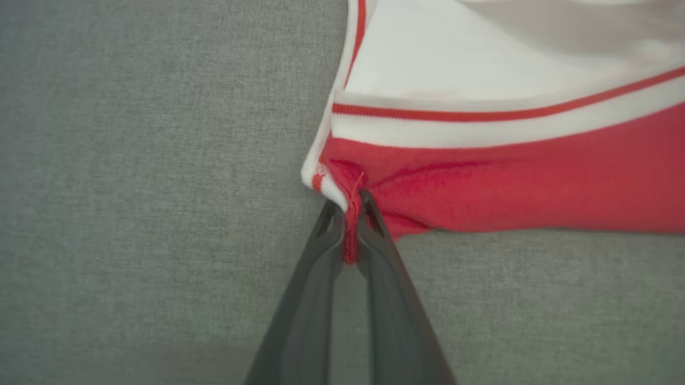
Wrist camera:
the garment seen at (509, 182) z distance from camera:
10.3 centimetres
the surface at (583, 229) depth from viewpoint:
10.1 centimetres
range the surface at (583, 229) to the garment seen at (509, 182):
3.6 centimetres
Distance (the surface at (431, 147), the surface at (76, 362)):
18.1 centimetres
